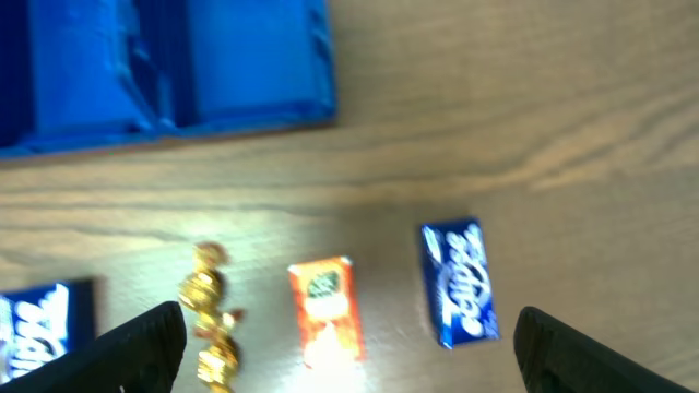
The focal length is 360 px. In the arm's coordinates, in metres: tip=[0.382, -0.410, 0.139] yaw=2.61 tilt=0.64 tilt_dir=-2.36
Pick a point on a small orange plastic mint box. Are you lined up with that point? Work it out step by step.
Small orange plastic mint box: pixel (321, 277)
Where the gripper would land if lowered straight down: (316, 284)
Gap right in the picture ≈ 0.003 m
Gap up in the picture ≈ 0.004 m
Picture right, in the arm's axes = (cos(yaw), sin(yaw)) = (cos(2.61), sin(2.61)) = (-0.862, 0.507)
Picture up, in the arm's axes = (-sin(yaw), cos(yaw)) = (-0.507, -0.862)
Move = gap right · picture right + gap up · picture up = 0.003 · (-0.862, 0.507) + 0.004 · (-0.507, -0.862) = (-0.005, -0.002) m
New position = tip + move = (0.382, -0.410) + (-0.005, -0.002) = (0.377, -0.412) m
Length of the move = √((-0.005)² + (-0.002)²) = 0.005 m
Lined up (within 0.02 m)? 0.005 < 0.02, so yes
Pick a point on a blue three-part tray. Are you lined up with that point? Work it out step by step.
Blue three-part tray: pixel (129, 71)
Where the gripper would land if lowered straight down: (316, 284)
Gap right in the picture ≈ -0.095 m
Gap up in the picture ≈ 0.103 m
Picture right, in the arm's axes = (cos(yaw), sin(yaw)) = (cos(2.61), sin(2.61)) = (-0.862, 0.507)
Picture up, in the arm's axes = (-sin(yaw), cos(yaw)) = (-0.507, -0.862)
Move = gap right · picture right + gap up · picture up = -0.095 · (-0.862, 0.507) + 0.103 · (-0.507, -0.862) = (0.030, -0.137) m
New position = tip + move = (0.382, -0.410) + (0.030, -0.137) = (0.412, -0.547) m
Length of the move = √(0.030² + (-0.137)²) = 0.140 m
Lined up (within 0.02 m)? 0.140 ≥ 0.02, so no
